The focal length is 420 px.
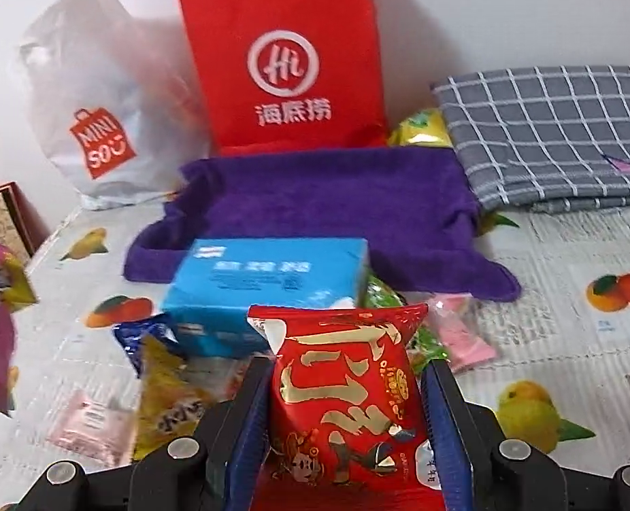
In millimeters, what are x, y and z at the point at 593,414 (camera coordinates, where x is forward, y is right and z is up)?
(233, 194, -112)

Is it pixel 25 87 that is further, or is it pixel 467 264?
pixel 25 87

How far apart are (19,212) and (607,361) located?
3.510 ft

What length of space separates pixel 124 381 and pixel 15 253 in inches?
29.13

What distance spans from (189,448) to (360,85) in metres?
0.471

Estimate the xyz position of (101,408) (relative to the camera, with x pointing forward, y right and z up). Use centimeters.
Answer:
(30.9, -18.5, -12.8)

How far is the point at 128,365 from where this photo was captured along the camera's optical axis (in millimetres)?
346

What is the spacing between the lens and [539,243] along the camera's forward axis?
37.8cm

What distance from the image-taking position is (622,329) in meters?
0.279

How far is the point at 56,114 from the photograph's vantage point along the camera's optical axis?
1.605ft

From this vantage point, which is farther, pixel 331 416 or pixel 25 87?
pixel 25 87

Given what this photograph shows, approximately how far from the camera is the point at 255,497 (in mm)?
90

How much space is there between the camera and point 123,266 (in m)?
0.439

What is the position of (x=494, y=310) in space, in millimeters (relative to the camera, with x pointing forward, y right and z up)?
(326, 149, -46)

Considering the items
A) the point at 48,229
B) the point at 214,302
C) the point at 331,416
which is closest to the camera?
the point at 331,416

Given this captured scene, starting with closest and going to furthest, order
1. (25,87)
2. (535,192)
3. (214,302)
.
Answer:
(214,302), (535,192), (25,87)

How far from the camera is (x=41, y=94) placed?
456mm

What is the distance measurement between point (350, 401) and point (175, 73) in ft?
1.897

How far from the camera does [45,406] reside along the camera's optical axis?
316 mm

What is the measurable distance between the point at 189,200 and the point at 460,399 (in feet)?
1.534

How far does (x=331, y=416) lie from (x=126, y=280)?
0.408m

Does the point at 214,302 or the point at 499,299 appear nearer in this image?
the point at 214,302

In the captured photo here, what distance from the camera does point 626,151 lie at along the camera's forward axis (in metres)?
0.427
